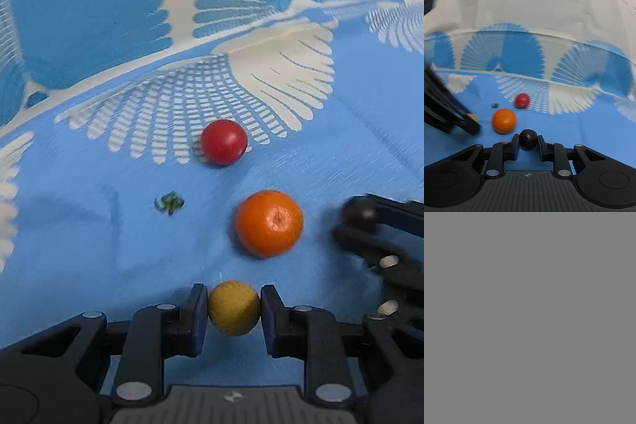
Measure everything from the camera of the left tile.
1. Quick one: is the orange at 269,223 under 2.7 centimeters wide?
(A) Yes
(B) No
B
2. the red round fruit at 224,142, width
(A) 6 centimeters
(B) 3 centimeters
B
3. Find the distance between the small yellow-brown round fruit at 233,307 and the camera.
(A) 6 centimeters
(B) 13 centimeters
B
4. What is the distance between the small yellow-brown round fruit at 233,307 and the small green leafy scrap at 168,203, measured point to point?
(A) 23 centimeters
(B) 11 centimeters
B
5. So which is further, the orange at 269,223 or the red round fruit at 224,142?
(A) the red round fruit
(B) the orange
A
